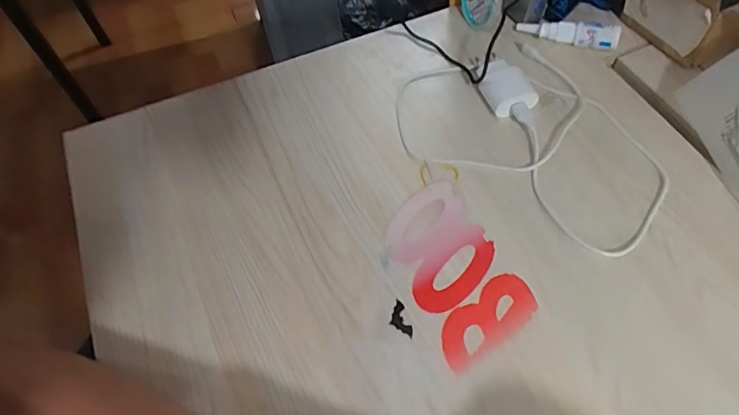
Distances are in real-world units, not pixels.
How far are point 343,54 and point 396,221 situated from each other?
213 millimetres

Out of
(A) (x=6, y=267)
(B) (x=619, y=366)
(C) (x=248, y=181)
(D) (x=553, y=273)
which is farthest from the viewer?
(A) (x=6, y=267)

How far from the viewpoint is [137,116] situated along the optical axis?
1.688 feet

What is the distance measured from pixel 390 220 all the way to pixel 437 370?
129 millimetres

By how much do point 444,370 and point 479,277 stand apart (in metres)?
0.078

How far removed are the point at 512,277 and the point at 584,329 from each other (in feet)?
0.208

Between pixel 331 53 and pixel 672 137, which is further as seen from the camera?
pixel 331 53

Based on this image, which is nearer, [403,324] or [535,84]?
[403,324]

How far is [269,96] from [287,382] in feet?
0.887

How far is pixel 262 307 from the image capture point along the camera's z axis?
1.267ft

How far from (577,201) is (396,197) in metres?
0.151

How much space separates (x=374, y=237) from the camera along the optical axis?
40.8cm

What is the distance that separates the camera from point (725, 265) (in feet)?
1.218

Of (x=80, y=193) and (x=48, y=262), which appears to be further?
(x=48, y=262)

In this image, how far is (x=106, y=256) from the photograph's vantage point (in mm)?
424

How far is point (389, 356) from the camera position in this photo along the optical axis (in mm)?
348

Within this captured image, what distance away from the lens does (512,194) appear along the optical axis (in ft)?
1.356

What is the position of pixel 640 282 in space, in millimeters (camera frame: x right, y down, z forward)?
(205, 57, 366)

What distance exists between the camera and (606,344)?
13.57 inches

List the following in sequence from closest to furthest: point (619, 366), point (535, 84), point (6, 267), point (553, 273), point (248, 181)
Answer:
1. point (619, 366)
2. point (553, 273)
3. point (248, 181)
4. point (535, 84)
5. point (6, 267)

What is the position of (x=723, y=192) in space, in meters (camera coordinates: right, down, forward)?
(0.298, -0.013, 0.405)

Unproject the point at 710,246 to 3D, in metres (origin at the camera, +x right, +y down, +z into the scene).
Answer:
(0.272, 0.031, 0.381)

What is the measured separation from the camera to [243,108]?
19.13 inches
